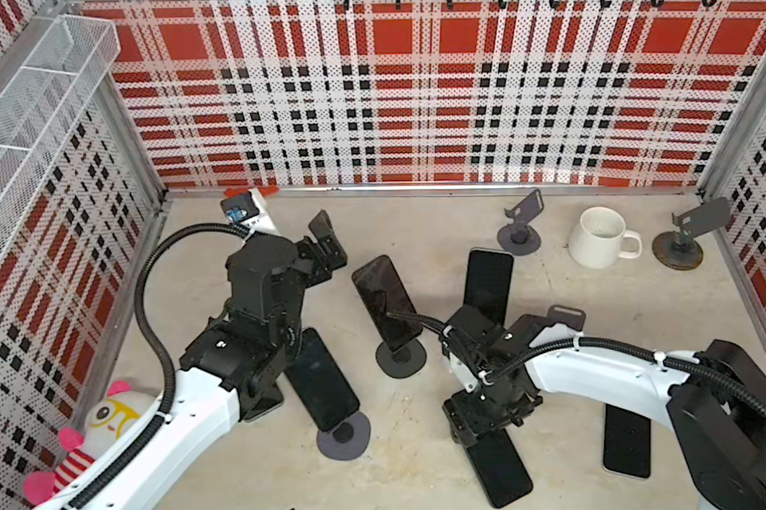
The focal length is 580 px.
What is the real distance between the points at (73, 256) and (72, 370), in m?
0.189
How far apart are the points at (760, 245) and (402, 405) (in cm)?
74.4
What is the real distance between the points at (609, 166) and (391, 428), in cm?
72.8
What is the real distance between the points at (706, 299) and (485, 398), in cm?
54.4
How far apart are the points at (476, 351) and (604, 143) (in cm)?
68.2
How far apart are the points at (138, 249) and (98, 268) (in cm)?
14.7
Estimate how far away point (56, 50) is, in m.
0.930
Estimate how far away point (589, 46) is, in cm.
103.0
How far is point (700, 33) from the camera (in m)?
1.003
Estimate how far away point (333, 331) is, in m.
1.035
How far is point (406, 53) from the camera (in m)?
1.038
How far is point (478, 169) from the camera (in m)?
1.269
